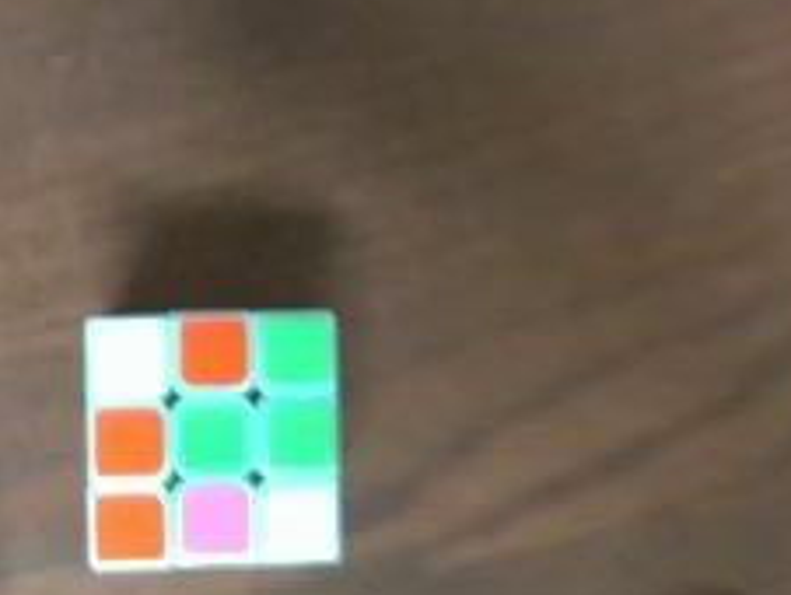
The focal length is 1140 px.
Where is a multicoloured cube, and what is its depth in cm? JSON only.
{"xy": [211, 386], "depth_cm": 25.1}
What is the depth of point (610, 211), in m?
0.317
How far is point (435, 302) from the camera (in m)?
0.313
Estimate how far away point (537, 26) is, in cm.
31.6
